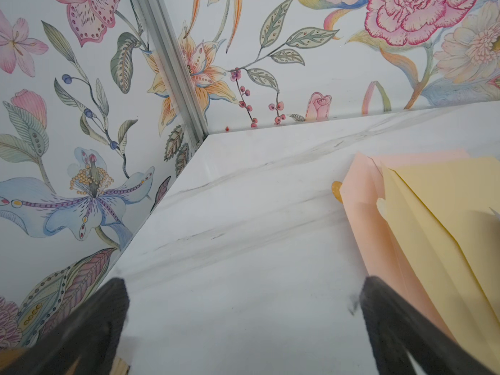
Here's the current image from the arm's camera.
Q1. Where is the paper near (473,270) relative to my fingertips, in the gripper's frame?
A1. right 17.5 centimetres; down 7.1 centimetres; forward 6.6 centimetres

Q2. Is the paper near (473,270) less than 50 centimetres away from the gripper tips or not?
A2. yes

